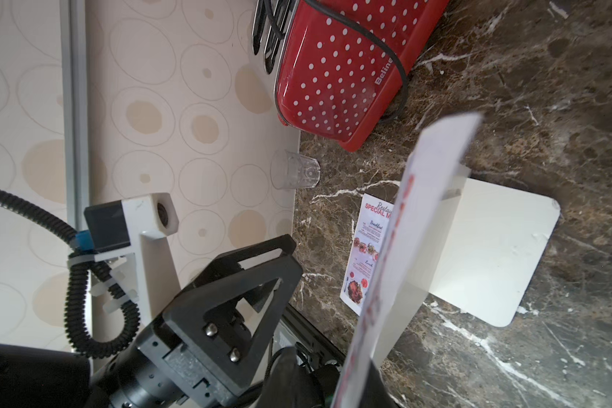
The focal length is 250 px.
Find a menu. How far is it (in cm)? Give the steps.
Position in the image: (374, 211)
Edge pixels: (347, 305), (379, 199)
Apparent size = √((379 - 347)² + (305 - 199)²) = 111 px
Actual size ≈ 20.6 cm
Distance from the camera = focal length × actual size / apparent size = 250 × 20.6 / 111 = 46.4 cm
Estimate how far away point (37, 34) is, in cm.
39.1
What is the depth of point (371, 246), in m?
0.442
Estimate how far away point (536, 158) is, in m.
0.263
